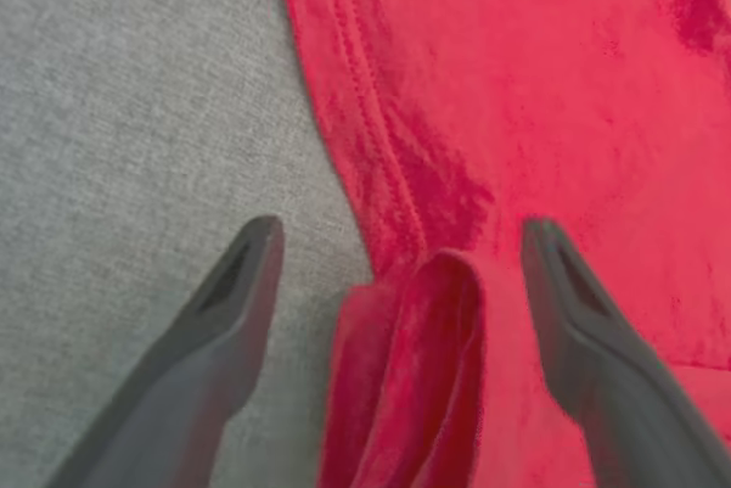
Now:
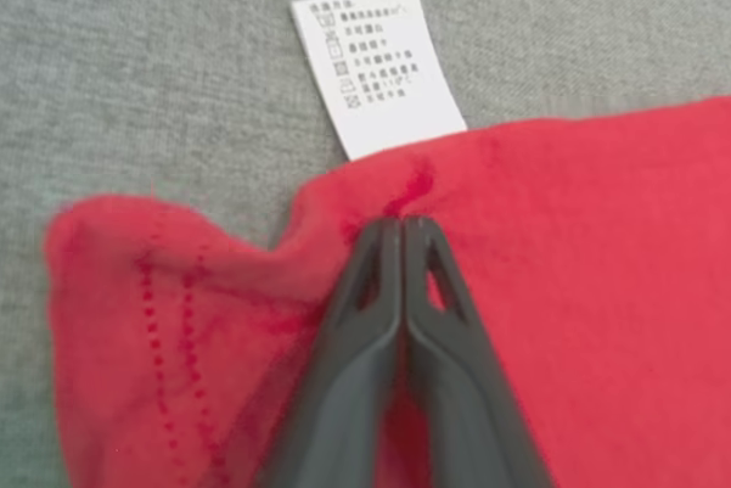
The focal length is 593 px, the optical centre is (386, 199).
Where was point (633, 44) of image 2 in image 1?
out of view
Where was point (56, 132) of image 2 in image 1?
out of view
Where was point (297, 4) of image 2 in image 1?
out of view
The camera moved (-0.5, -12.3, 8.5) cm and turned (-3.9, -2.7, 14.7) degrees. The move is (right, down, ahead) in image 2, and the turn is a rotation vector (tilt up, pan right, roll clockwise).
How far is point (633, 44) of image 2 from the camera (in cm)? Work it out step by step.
In image 1: out of view, so can't triangulate
Depth by eye ≈ 14.9 cm
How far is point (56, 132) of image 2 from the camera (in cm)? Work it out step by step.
In image 1: out of view, so can't triangulate
Depth by eye ≈ 8.5 cm
